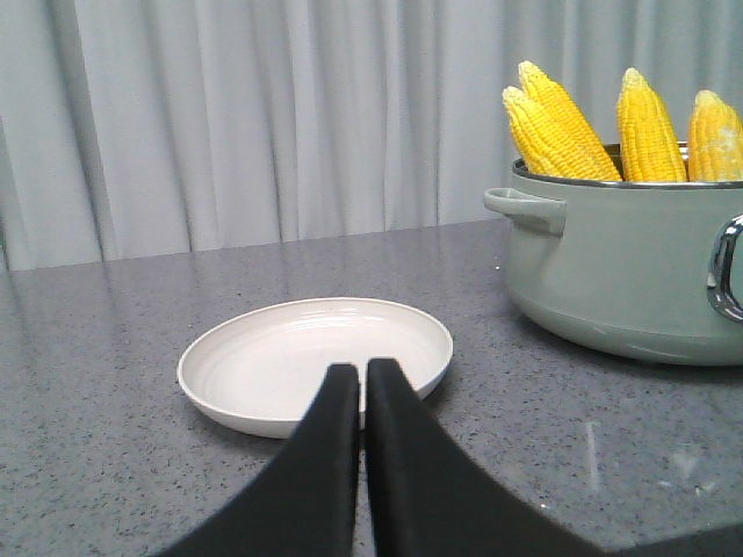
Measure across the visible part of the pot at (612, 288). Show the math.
Actual size ≈ 12.1 cm
Opposite edges: (606, 352), (623, 182)
Apparent size = √((623 − 606)² + (352 − 182)²) = 171 px
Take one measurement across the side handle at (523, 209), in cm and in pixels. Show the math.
Actual size ≈ 5.9 cm
Opposite edges: (484, 200), (564, 219)
Apparent size = √((564 − 484)² + (219 − 200)²) = 82 px
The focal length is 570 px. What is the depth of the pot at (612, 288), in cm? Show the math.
Depth = focal length × actual size ÷ apparent size = 570 × 12.1 ÷ 171 = 40.3 cm
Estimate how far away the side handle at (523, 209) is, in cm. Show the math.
Depth = focal length × actual size ÷ apparent size = 570 × 5.9 ÷ 82 = 41.0 cm
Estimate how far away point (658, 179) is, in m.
0.499
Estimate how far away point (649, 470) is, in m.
0.310
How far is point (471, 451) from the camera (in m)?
0.336
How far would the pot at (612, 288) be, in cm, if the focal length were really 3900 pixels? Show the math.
Depth = focal length × actual size ÷ apparent size = 3900 × 12.1 ÷ 171 = 276.0 cm
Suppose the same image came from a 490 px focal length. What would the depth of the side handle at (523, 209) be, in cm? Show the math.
Depth = focal length × actual size ÷ apparent size = 490 × 5.9 ÷ 82 = 35.3 cm
